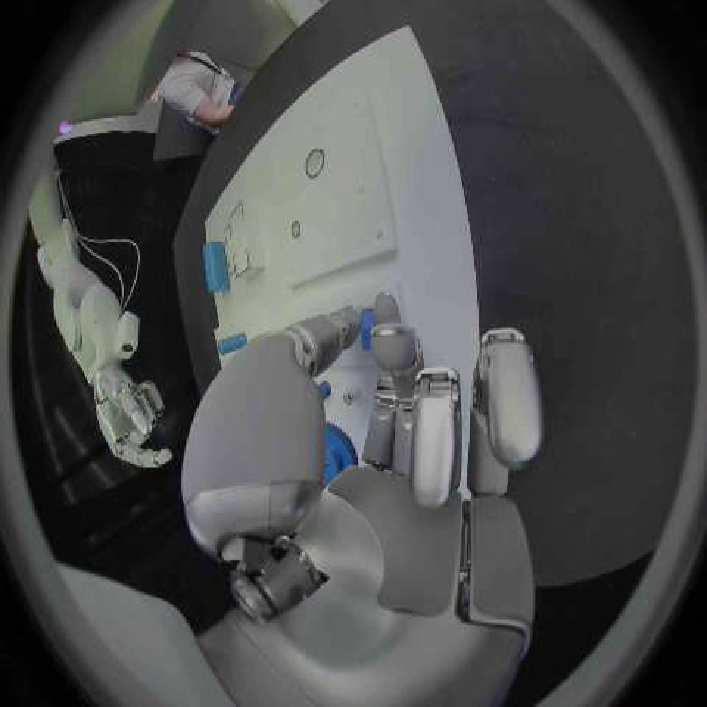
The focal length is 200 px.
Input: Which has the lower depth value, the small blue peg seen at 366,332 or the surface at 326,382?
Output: I'd say the small blue peg seen at 366,332.
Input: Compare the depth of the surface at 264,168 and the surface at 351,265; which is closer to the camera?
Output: The surface at 351,265 is nearer the lens.
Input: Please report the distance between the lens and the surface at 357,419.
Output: 189 millimeters, roughly.
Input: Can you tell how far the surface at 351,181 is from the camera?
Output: Estimated at 136 millimeters.
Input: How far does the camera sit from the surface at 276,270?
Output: Roughly 202 millimeters.
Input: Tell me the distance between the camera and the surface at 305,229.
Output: About 167 millimeters from the camera.
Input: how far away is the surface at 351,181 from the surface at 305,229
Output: approx 56 millimeters
